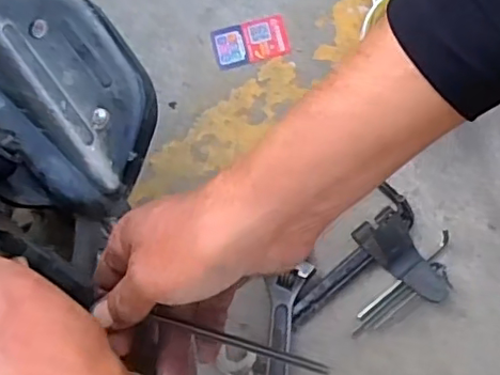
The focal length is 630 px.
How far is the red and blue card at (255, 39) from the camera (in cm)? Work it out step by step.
Endpoints: (213, 52), (287, 34)
True span ≈ 8.8 cm
Span in pixels = √((287 − 213)² + (52 − 34)²) = 76 px
Depth = focal length × true span / span in pixels = 630 × 8.8 / 76 = 72.9 cm
